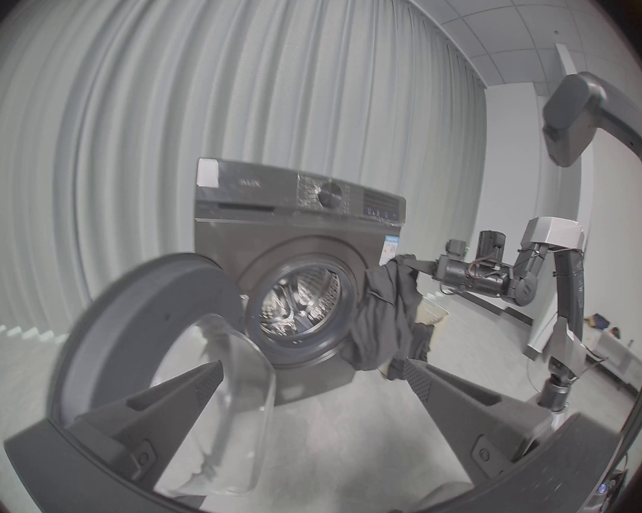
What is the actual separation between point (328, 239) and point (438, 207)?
1550 mm

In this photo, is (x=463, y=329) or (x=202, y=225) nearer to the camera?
(x=202, y=225)

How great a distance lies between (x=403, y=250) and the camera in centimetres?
150.0

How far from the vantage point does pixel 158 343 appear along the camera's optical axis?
0.133m

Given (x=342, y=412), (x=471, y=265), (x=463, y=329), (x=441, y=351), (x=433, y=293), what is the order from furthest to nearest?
(x=433, y=293), (x=463, y=329), (x=441, y=351), (x=342, y=412), (x=471, y=265)

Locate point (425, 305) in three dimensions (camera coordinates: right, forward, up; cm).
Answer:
(64.0, 107.7, -29.3)

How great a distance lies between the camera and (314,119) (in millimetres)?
888

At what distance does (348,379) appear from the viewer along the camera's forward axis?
0.767m

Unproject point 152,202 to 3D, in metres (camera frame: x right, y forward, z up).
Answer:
(-0.725, 0.646, 0.244)

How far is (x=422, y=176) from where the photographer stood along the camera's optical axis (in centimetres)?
136.6

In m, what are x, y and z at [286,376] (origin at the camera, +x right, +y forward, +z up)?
(-0.116, 0.586, -0.416)

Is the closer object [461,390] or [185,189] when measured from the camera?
[461,390]

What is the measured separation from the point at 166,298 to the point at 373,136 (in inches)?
51.47

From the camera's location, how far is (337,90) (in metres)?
0.882

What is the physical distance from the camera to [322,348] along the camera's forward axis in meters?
0.626

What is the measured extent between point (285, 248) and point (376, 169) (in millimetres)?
984

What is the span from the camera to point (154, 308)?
0.130m

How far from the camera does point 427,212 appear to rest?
4.964 feet

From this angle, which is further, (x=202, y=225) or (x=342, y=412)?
(x=342, y=412)

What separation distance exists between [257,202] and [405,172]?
4.127 feet

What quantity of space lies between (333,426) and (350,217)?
0.767m

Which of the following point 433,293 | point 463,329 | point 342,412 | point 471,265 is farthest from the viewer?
point 433,293

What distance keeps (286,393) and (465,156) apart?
245.8 cm
